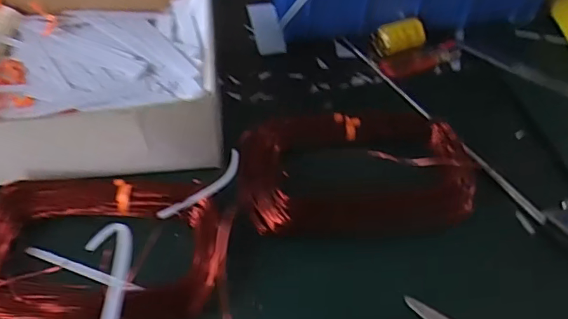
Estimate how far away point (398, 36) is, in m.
0.490
